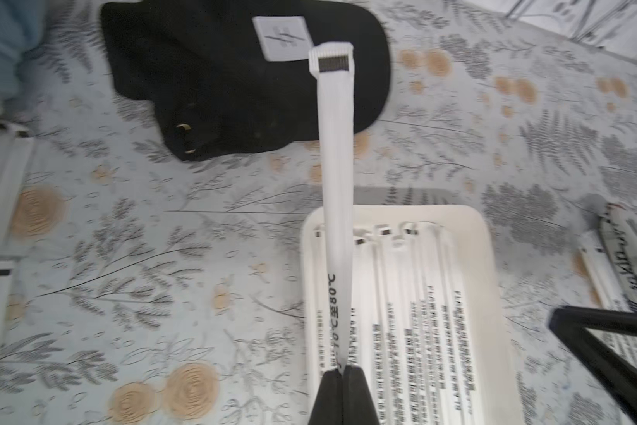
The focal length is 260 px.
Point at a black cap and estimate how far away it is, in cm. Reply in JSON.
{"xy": [232, 101], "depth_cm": 22.3}
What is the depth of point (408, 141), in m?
0.30
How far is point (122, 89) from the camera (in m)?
0.19
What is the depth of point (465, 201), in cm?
30.4
